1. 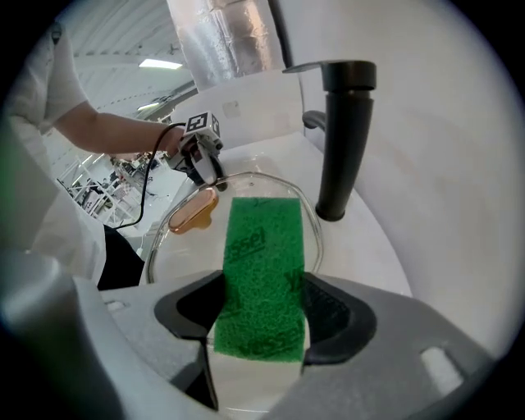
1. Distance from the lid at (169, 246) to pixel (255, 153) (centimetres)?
33.5
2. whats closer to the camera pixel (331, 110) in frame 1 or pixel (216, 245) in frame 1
pixel (331, 110) in frame 1
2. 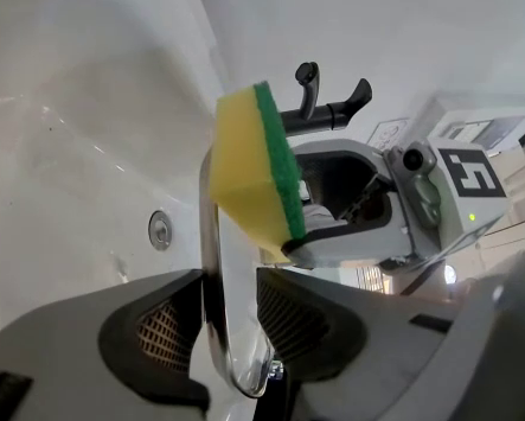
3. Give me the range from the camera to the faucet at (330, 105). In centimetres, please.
20.7
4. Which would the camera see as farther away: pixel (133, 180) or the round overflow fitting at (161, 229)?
round overflow fitting at (161, 229)
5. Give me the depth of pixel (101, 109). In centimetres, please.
8.0
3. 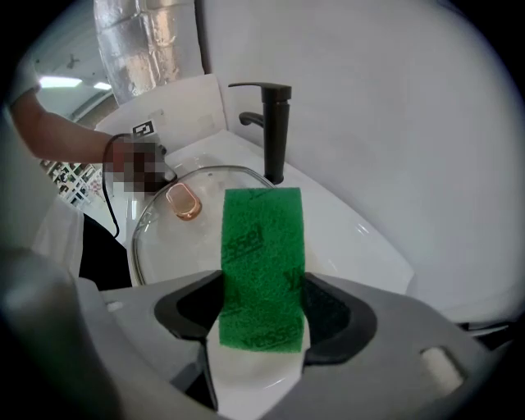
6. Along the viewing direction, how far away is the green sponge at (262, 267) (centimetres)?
8.7
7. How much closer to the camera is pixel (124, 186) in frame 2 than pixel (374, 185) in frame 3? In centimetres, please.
3.3
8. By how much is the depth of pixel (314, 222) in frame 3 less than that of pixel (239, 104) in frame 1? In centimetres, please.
14.5
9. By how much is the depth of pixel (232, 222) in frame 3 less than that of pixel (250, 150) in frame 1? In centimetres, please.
29.3
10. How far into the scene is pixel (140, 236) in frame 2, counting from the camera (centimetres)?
15.9
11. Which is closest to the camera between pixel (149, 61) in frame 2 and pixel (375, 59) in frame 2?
pixel (149, 61) in frame 2
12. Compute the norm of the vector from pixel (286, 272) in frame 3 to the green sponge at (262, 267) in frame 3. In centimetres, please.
1.8
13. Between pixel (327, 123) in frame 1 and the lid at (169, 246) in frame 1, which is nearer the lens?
pixel (327, 123) in frame 1
